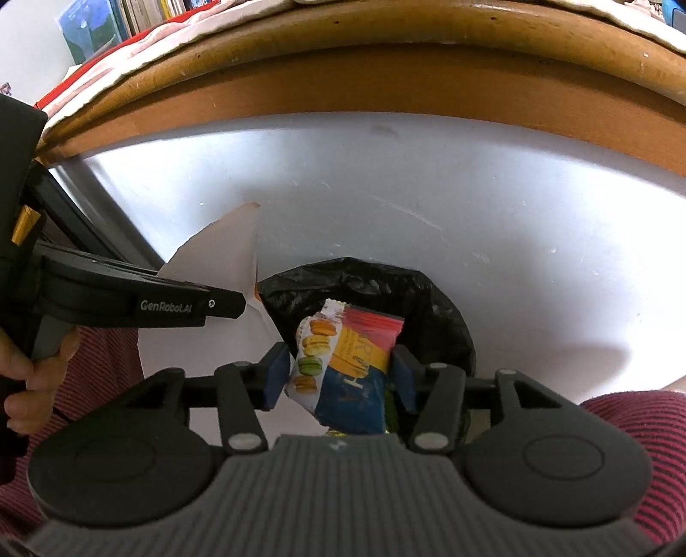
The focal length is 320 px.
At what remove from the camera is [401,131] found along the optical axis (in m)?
0.186

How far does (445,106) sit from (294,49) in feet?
0.255

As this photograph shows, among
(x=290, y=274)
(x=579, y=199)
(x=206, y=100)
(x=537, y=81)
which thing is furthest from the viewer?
(x=290, y=274)

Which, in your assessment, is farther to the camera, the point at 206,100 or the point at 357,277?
the point at 357,277

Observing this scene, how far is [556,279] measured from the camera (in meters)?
0.223

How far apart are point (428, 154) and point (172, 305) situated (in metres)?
0.174

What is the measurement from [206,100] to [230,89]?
0.028 meters

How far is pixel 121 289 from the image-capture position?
0.104 metres

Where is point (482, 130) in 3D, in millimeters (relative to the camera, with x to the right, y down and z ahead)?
(84, -84, 161)

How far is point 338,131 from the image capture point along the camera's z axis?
20.4cm

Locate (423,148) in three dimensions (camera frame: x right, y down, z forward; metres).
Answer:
(0.054, -0.081, 0.190)

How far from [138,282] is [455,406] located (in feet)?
0.398

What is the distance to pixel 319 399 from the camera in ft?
0.391

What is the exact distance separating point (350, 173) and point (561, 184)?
15.2 cm

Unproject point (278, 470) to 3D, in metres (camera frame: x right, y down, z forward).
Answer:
(-0.011, 0.034, 0.047)

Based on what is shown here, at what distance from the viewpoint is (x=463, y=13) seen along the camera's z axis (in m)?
0.083

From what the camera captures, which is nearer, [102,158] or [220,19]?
[220,19]

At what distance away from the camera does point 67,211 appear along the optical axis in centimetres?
40.8

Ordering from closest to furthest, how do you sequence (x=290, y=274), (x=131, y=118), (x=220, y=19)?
(x=220, y=19)
(x=131, y=118)
(x=290, y=274)

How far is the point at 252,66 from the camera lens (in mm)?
148

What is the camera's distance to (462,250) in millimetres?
250

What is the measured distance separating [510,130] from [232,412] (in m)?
0.189

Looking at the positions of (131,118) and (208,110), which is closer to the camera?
(208,110)
